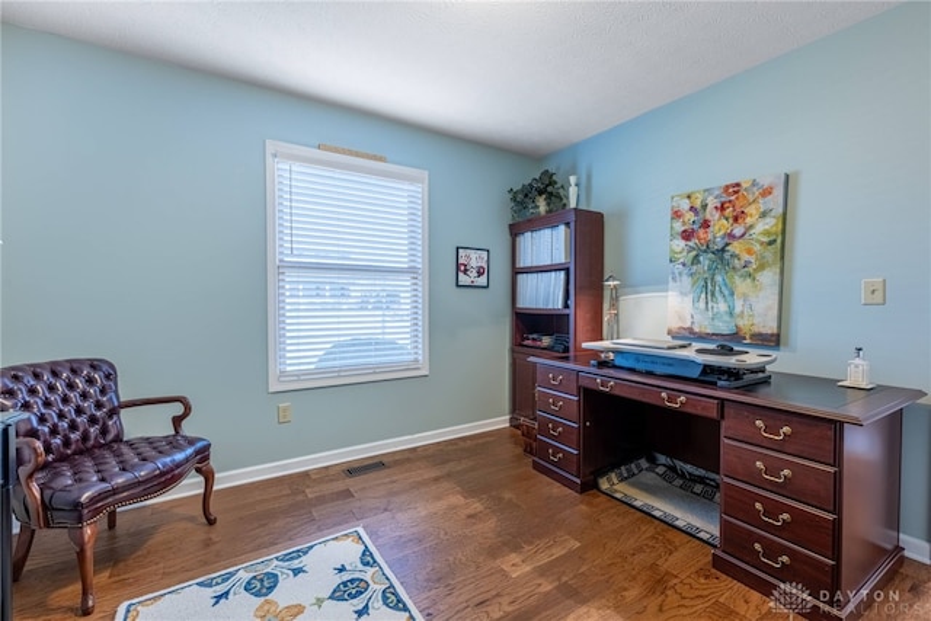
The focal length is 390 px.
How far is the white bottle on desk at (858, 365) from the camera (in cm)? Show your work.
Edge pixels: (855, 347), (865, 389)
Physical span ≈ 18.7 cm
Span in pixels = sqrt((865 - 855)^2 + (389 - 347)^2) = 43 px
Depth = focal length * physical span / span in pixels = 390 * 18.7 / 43 = 169.6 cm
